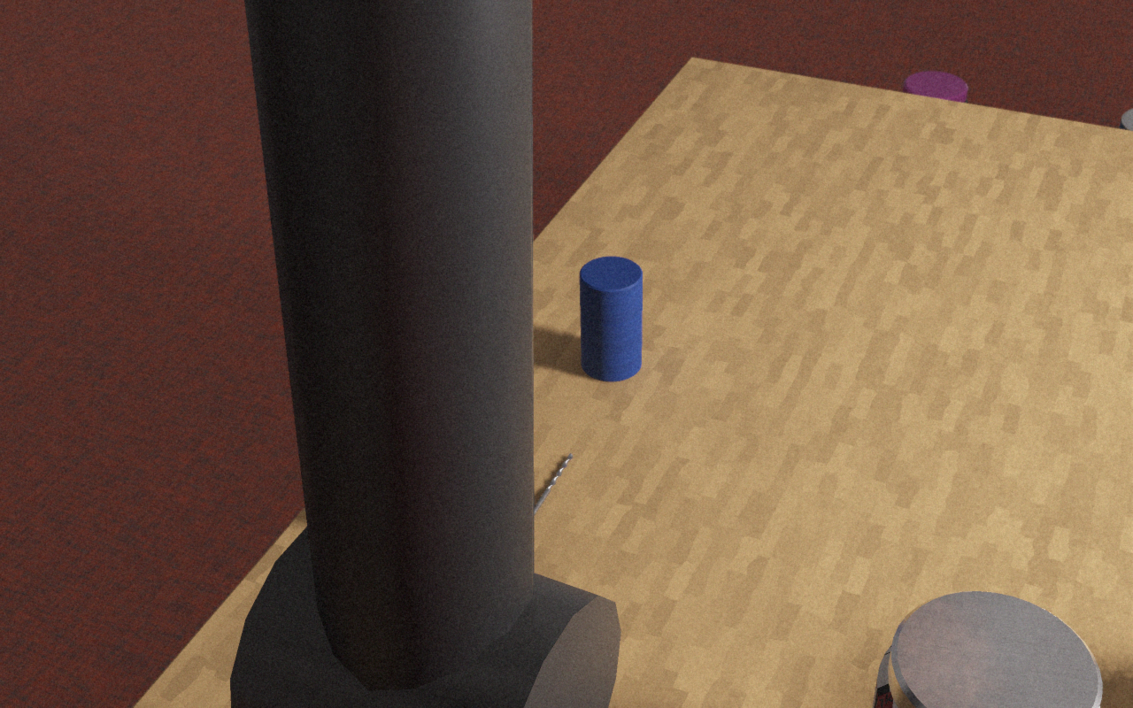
Operator: Which of the two, the spot at 97,361 or the cylinder at 611,318, is further from the camera?
Robot: The spot at 97,361 lies farther out.
Operator: depth of the spot at 511,661
Answer in m.
Robot: Its depth is about 0.47 metres.
Operator: I'd like to know how much farther the spot at 139,464 is than the spot at 1031,598 from where the camera is. Answer in m.
Robot: Around 1.50 metres deeper.
